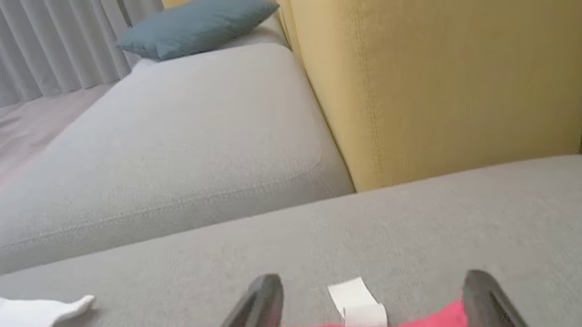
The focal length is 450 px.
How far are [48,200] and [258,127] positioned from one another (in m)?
0.32

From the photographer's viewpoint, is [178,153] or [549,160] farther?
[178,153]

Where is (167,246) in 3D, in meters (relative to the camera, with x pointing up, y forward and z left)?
(-0.078, 0.436, 0.114)

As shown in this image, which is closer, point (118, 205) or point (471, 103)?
point (471, 103)

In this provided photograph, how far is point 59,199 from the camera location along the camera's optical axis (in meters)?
0.68

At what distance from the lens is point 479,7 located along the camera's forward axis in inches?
19.39

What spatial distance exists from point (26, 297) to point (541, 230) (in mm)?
427

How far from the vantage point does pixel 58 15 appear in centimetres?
362.2

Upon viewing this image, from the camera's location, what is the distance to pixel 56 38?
3677 millimetres

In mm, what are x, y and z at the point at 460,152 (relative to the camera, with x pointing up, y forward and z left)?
(16, 553, -211)

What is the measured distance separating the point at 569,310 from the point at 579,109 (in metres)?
0.40

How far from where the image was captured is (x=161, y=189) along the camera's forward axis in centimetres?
64.6

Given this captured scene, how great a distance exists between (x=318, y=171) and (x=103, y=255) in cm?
30.4

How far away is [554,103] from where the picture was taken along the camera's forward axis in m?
0.54

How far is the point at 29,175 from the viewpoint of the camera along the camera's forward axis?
77.8 cm

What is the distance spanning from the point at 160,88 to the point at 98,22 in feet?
9.15

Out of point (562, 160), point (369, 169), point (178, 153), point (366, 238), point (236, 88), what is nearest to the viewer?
point (366, 238)

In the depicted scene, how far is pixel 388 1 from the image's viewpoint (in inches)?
19.57

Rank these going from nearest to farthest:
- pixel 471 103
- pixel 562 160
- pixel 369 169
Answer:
pixel 562 160, pixel 471 103, pixel 369 169

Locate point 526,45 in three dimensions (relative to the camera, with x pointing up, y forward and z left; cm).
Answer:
(13.6, 50.8, -26.6)

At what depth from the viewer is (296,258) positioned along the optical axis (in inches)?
13.86

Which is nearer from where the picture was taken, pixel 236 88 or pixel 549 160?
pixel 549 160

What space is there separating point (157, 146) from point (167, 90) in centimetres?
42.2
